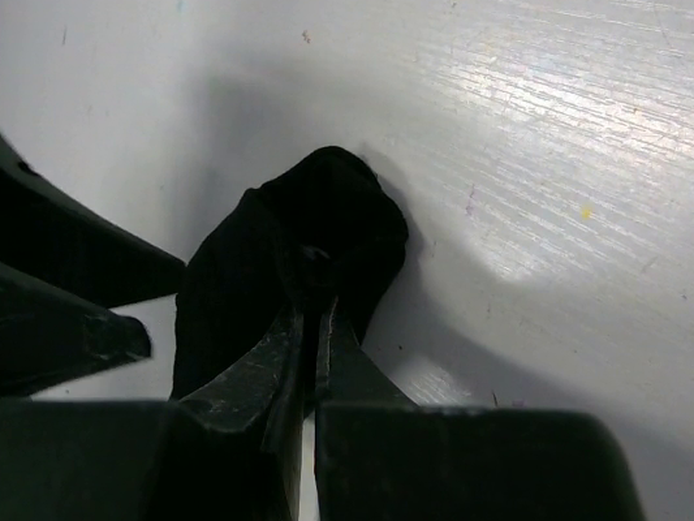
How far away does pixel (668, 388) sit from the point where this was shot (cm)? Digits only.

11.4

Please give distance of pixel (427, 57) from pixel (323, 485). Report lengths in cm. Digits only.

14.6

I want to know how far pixel (87, 391) is from the camera. Report lengths in cm. Digits only.

35.7

Find the distance between pixel (339, 271) and the camera. Report lengths in cm. Digits only.

14.3

What is the Euclidean distance between pixel (50, 143) and pixel (339, 271) (cm)? Digits only.

36.1

What's the camera's distance to pixel (323, 485) (cm)? Digits only.

3.1

pixel (50, 143) or pixel (427, 57) nearer to camera

pixel (427, 57)

Is pixel (46, 112) out past 53cm from the camera?

nope

